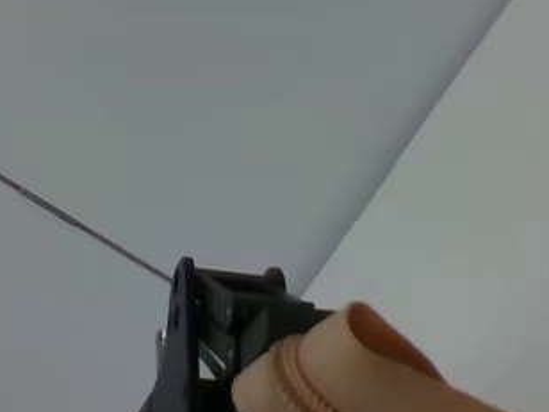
Tell me the distance from the viewpoint to pixel 298,150. [inches]
Answer: 30 inches
What's the straight distance from pixel 75,243 over to pixel 61,136, in inches?
Answer: 3 inches
Distance, pixel 298,150 to pixel 191,143, in inches?
Answer: 3 inches
Estimate the distance from the camera to pixel 61,136. [inches]
Answer: 28 inches
quick q: pixel 75,243 under 13 inches from the cam?
Answer: no
How far are pixel 25,336 and pixel 540,4 from each other, in inches?
Answer: 16 inches
Could you estimate how far pixel 111,116 is from the camera, in inches?
Answer: 28 inches
How far away from the viewer does pixel 25,336 sit, in inches?
Answer: 29 inches
